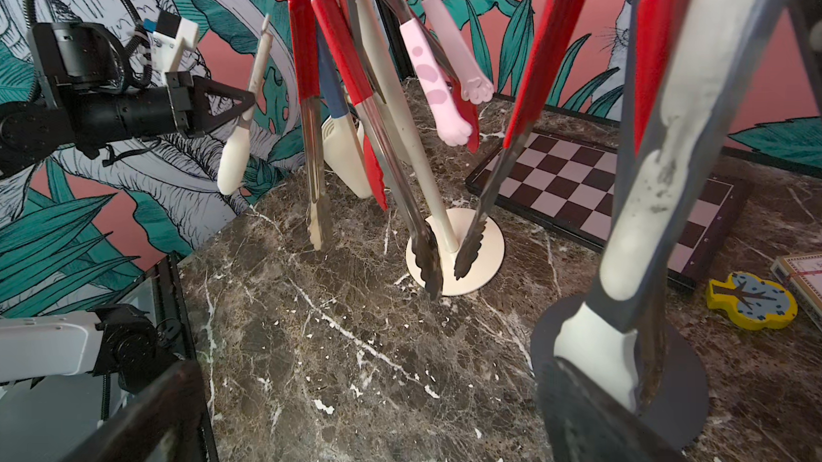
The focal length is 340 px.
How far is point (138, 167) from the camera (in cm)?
67.2
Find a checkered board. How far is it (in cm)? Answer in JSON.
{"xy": [557, 186], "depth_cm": 46.1}
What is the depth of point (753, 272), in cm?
33.9
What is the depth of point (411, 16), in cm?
24.2
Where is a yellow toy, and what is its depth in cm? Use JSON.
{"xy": [757, 303], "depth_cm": 31.0}
